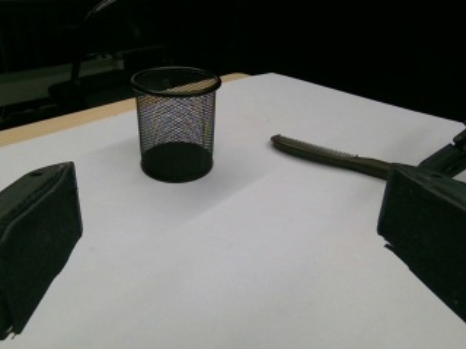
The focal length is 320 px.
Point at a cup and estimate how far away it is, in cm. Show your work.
Location: (176, 163)
Edge pixels: (176, 67), (176, 182)
Size in the image = 182 − 67 = 115 px
Actual size ≈ 12.7 cm
Distance from the camera = focal length × actual size ÷ size in the image = 320 × 12.7 ÷ 115 = 35.3 cm
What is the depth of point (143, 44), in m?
1.119
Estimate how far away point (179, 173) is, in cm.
33.2
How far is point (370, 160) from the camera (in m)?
0.360
